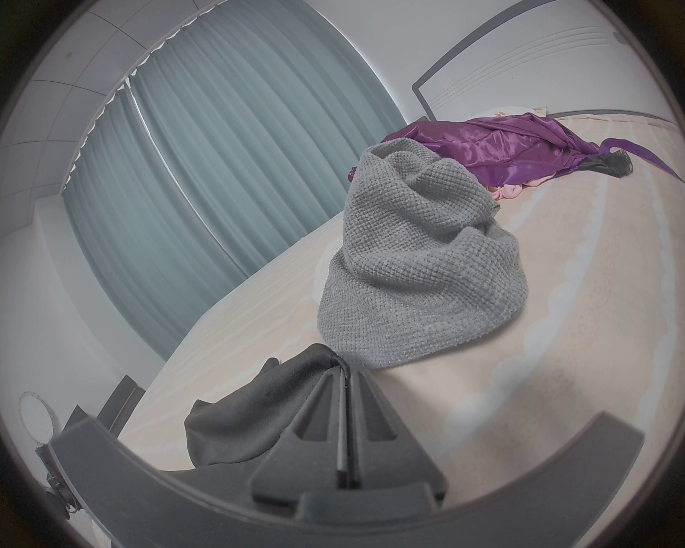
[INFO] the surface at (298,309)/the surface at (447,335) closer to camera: surface at (447,335)
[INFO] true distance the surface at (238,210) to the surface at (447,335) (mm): 1480
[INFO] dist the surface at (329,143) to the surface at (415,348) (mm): 1447
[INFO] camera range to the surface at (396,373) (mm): 105
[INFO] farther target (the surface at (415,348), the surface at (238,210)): surface at (238,210)
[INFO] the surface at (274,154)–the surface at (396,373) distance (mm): 1447
